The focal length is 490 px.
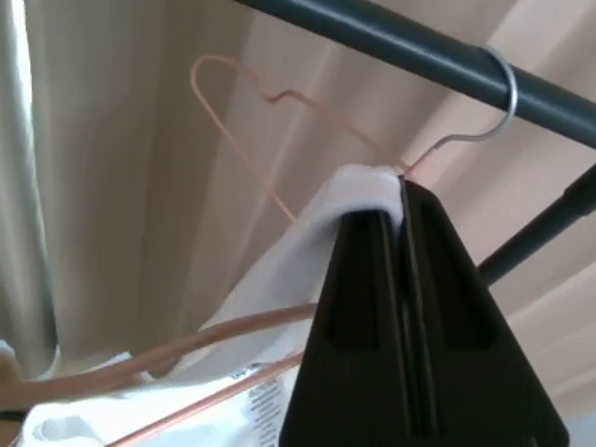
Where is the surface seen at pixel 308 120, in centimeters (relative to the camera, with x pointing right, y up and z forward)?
(1.2, 11.4, 53.5)

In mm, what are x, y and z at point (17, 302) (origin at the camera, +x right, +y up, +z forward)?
(-501, -142, 927)

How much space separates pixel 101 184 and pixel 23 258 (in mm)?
270

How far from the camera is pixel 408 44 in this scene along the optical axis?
8.40 inches

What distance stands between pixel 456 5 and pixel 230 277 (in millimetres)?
586

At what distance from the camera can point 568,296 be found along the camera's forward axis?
790 millimetres

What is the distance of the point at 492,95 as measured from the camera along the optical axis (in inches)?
8.86

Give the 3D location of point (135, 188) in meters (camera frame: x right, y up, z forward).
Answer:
(-0.211, 0.047, 0.660)

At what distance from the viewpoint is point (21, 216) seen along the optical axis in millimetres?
720

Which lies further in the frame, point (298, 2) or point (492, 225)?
point (492, 225)

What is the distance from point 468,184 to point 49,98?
19.14 inches

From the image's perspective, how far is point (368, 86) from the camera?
1.595 feet

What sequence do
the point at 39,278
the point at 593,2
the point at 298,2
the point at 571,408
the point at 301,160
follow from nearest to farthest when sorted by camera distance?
the point at 298,2 → the point at 593,2 → the point at 301,160 → the point at 39,278 → the point at 571,408

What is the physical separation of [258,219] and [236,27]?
302mm

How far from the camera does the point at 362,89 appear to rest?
1.610 ft

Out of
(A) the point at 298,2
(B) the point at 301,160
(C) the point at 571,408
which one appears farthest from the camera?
(C) the point at 571,408

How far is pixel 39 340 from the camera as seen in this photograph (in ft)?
3.52

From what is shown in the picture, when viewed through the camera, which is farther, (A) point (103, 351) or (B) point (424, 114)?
(A) point (103, 351)

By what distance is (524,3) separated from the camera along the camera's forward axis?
385 millimetres

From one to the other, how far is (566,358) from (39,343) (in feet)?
3.71

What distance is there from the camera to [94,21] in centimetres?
45.0

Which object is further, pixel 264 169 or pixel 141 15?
pixel 264 169

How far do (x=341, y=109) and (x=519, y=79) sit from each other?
1.000 ft
